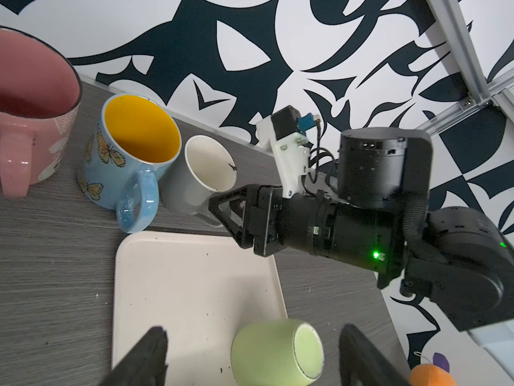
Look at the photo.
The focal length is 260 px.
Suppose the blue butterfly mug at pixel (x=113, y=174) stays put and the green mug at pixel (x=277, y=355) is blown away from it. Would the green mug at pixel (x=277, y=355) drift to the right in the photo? Yes
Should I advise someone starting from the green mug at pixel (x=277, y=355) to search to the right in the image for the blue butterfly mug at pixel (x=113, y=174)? No
